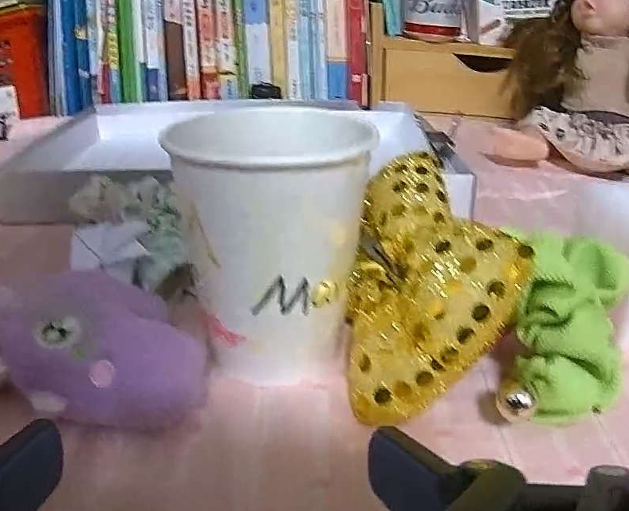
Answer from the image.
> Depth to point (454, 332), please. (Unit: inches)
7.2 inches
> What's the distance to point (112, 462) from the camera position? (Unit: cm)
17.8 centimetres
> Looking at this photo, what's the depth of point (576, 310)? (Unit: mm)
184 millimetres
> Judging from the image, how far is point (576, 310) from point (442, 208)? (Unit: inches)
2.8 inches
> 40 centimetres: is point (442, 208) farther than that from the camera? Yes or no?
no
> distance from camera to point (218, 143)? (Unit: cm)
22.7 centimetres
